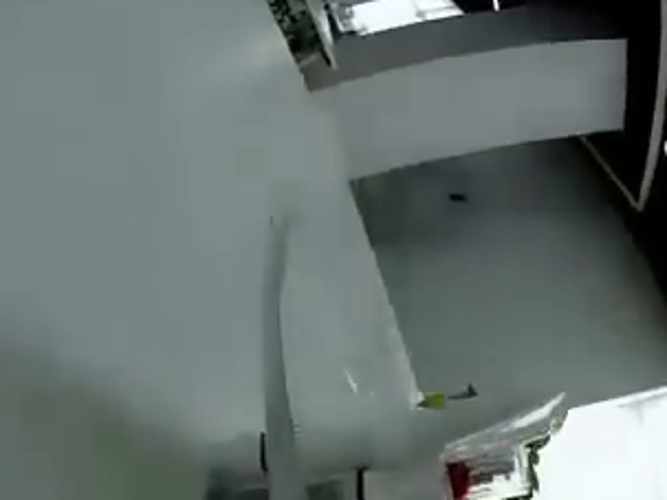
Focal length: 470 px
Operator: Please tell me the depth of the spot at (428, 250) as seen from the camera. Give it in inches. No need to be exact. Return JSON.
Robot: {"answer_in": 121}
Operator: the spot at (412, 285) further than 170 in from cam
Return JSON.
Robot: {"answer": false}
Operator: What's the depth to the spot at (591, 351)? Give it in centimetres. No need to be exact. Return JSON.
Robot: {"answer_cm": 238}
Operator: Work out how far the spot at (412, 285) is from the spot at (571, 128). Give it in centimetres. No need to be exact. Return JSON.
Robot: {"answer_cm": 146}
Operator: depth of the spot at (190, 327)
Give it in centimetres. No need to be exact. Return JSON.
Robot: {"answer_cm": 23}
